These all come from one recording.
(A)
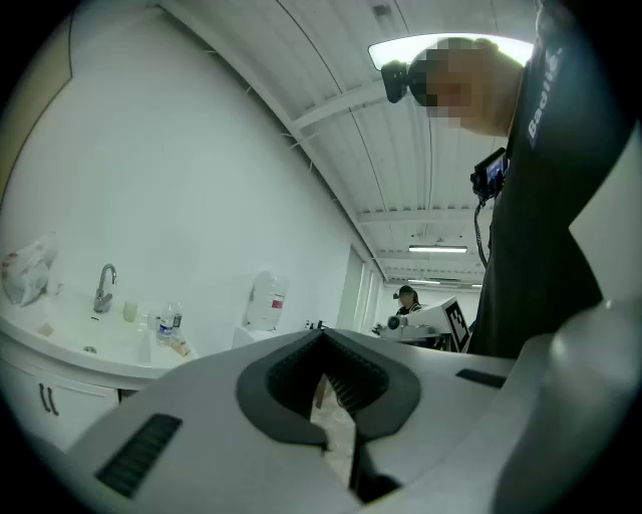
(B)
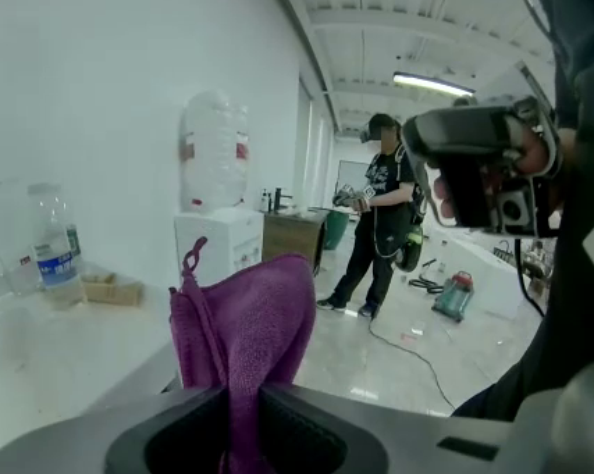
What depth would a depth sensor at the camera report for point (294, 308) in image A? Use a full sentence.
Judging by eye, point (294, 308) in image A is 5.3 ft from the camera.
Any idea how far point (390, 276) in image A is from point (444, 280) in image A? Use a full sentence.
A string stretched from point (390, 276) in image A to point (444, 280) in image A would measure 6.2 ft.
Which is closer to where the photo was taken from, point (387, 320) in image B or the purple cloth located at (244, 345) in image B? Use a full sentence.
Out of point (387, 320) in image B and the purple cloth located at (244, 345) in image B, closest to the camera is the purple cloth located at (244, 345) in image B.
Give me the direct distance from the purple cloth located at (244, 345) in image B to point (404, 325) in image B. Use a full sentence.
The estimated distance from point (404, 325) in image B to the purple cloth located at (244, 345) in image B is 6.5 ft.
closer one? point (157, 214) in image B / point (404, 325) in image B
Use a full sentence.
Of point (157, 214) in image B and point (404, 325) in image B, the one in front from the camera's view is point (157, 214) in image B.
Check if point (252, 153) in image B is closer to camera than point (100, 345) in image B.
no
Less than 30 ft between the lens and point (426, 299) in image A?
yes
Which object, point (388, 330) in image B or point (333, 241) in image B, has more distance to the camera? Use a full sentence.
Depth comparison of point (388, 330) in image B and point (333, 241) in image B: the farther is point (333, 241) in image B.
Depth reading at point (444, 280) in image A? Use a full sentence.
The range from the camera to point (444, 280) in image A is 13.8 ft.
